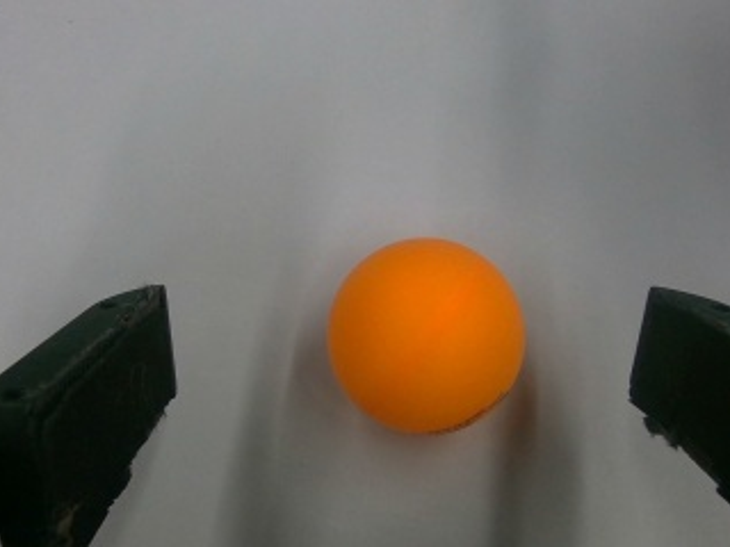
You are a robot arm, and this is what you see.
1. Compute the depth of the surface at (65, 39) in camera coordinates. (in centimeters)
Depth: 16.9 cm.
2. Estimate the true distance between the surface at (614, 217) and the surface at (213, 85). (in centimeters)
Roughly 12.6 cm in a straight line.
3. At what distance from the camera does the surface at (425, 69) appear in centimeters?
Looks like 15.5 cm.
